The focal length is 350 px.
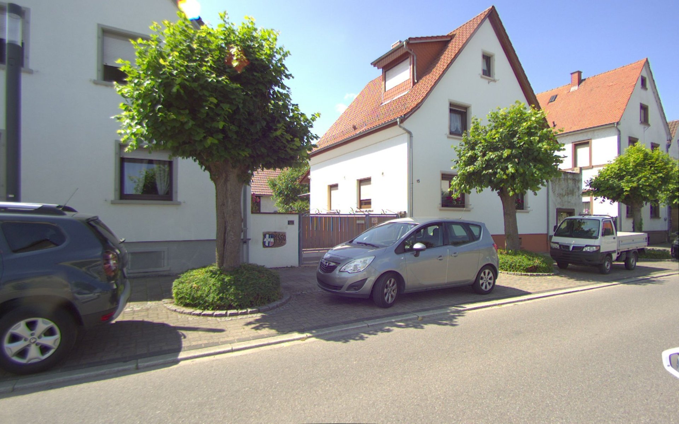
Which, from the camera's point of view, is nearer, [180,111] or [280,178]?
[180,111]

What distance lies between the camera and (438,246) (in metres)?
6.92

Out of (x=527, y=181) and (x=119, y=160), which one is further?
(x=527, y=181)

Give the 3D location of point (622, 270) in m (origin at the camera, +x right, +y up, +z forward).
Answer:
(8.80, -1.67, 10.92)

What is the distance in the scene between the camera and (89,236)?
3879mm

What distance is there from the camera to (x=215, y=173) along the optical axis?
247 inches

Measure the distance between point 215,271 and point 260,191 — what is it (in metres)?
33.4

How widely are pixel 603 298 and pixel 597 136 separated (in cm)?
2000

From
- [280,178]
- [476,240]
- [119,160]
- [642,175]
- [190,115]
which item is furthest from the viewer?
[280,178]

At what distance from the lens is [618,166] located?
1522 centimetres

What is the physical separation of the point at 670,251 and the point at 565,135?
1071 cm

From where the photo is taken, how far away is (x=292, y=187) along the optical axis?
29.7 m

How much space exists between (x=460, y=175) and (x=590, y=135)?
17.1m

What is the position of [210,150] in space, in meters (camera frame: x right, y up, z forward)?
(-2.26, 1.06, 5.98)

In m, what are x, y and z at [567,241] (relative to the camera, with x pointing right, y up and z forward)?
(7.05, -0.81, 10.91)

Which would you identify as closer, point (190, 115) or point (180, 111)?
point (180, 111)

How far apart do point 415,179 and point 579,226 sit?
5.75m

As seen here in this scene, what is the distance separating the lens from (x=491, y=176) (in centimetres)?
1048

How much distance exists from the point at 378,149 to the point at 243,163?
8847mm

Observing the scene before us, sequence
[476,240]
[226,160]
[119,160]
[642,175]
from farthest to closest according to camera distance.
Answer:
[642,175] → [119,160] → [476,240] → [226,160]

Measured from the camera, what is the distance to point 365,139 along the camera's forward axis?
15.3 m

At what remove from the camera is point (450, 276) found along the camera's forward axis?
7167mm

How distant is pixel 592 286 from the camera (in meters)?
8.34
